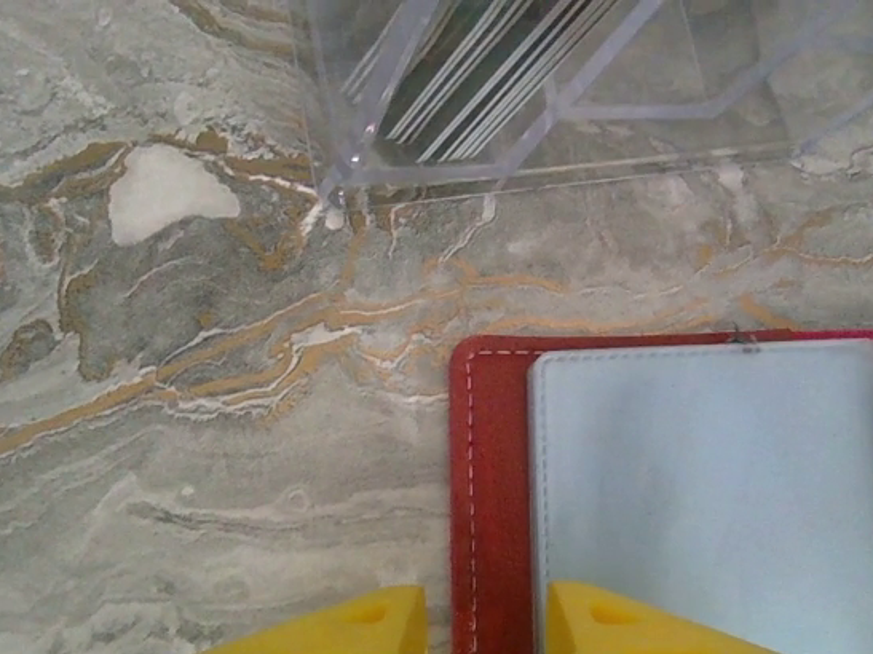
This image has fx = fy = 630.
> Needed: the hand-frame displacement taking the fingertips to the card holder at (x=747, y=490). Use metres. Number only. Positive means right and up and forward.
0.04, 0.02, 0.01
